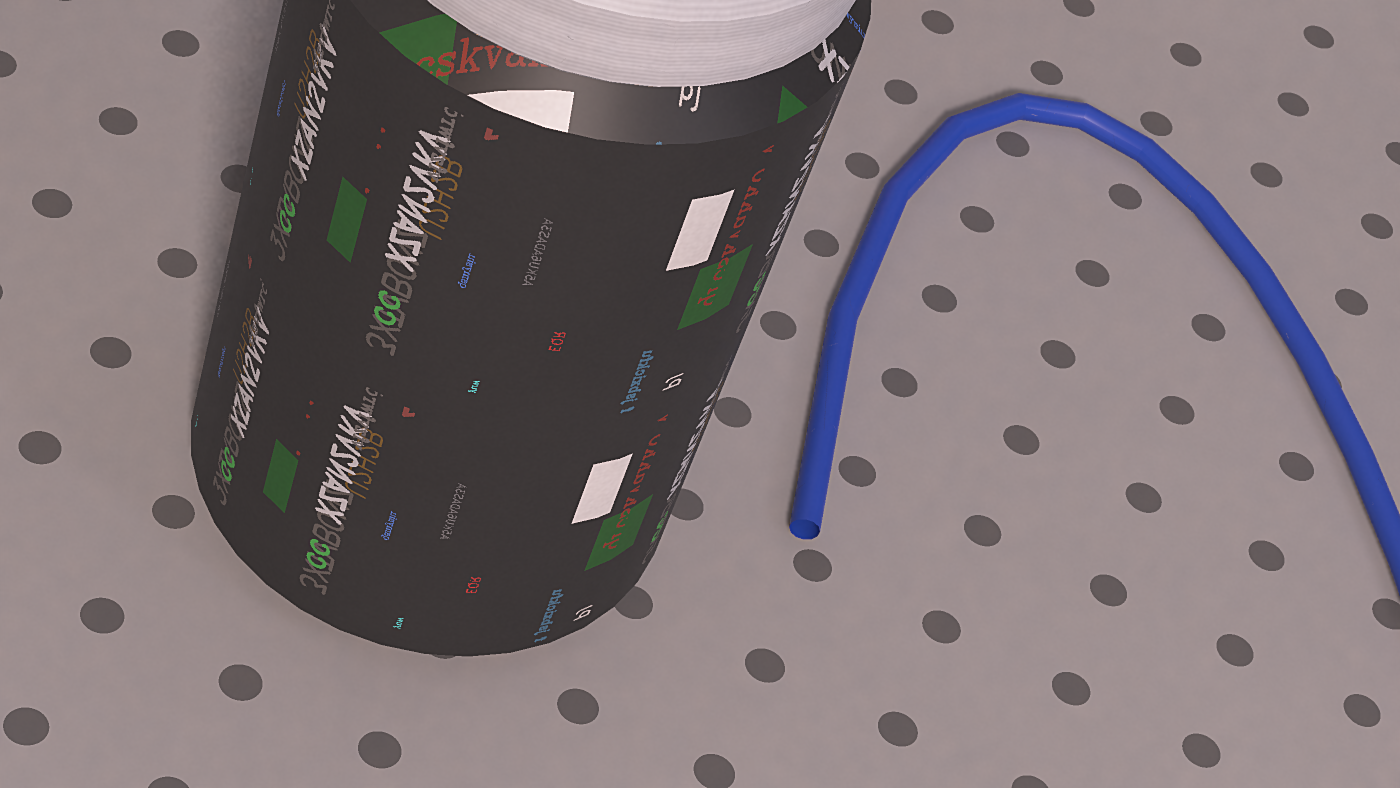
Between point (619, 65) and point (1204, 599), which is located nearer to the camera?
point (619, 65)

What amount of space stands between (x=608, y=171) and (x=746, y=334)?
0.144 m

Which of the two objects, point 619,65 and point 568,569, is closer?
point 619,65

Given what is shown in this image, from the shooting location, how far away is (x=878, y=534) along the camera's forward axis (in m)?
0.513

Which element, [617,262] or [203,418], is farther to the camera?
[203,418]

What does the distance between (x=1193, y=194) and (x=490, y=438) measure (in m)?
0.194

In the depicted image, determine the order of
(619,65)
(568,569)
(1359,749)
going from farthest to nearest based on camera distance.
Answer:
(1359,749)
(568,569)
(619,65)

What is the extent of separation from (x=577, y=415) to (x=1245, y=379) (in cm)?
17.0

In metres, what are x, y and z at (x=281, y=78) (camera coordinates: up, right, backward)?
(0.041, -0.055, -0.418)

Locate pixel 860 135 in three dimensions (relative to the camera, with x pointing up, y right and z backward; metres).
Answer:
(0.046, 0.029, -0.572)

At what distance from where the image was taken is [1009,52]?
598mm

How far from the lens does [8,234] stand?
1.660 ft

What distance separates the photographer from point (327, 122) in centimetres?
40.6

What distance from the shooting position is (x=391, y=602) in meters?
0.459

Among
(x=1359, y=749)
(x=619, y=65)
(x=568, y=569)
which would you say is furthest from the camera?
(x=1359, y=749)

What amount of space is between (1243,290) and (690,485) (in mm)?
122

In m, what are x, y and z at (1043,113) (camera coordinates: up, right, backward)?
(0.051, 0.063, -0.584)

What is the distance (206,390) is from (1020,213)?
168mm

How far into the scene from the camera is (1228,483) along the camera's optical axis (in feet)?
1.773

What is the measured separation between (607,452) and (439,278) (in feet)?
0.140

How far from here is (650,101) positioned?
38.9cm

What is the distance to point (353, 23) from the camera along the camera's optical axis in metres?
0.393

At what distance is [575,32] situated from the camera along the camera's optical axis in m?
0.379
